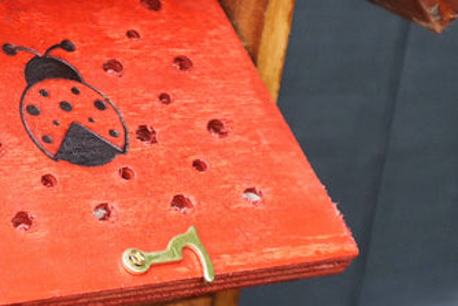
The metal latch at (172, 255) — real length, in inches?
1.0 inches
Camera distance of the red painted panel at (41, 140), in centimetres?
56.2 centimetres
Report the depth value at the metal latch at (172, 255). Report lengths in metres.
0.552 metres
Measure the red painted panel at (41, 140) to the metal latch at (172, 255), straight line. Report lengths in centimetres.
5.2 centimetres
